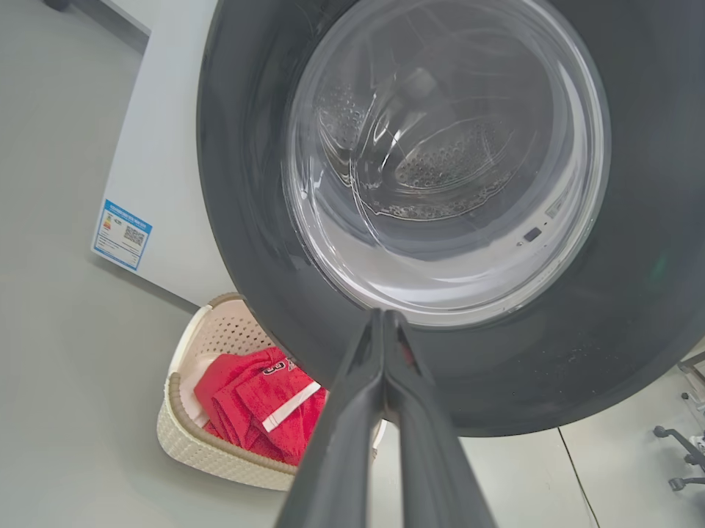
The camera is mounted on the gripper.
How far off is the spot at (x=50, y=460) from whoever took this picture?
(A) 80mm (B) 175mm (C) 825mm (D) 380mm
(D) 380mm
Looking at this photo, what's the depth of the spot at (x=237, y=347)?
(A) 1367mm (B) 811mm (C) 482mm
(C) 482mm
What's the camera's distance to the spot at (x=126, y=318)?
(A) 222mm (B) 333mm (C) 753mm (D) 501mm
(D) 501mm
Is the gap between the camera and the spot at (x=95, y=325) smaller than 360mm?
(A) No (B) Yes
(A) No
